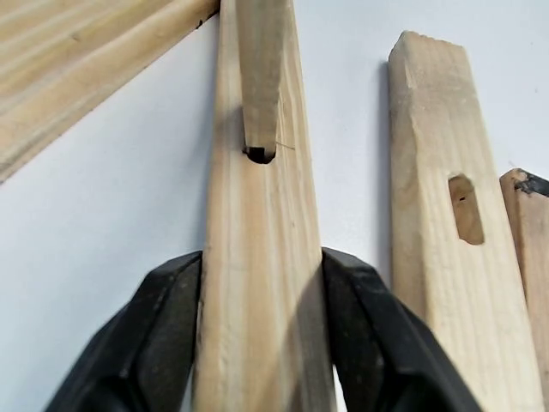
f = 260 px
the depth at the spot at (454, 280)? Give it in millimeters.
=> About 95 mm from the camera.
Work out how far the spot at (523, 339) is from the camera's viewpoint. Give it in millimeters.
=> It's roughly 90 mm from the lens.
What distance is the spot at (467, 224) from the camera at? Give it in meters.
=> Depth: 0.11 m.
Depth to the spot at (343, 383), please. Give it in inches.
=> Looks like 3 in.
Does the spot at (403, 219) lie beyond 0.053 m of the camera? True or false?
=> true
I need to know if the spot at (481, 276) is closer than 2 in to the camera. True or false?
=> false
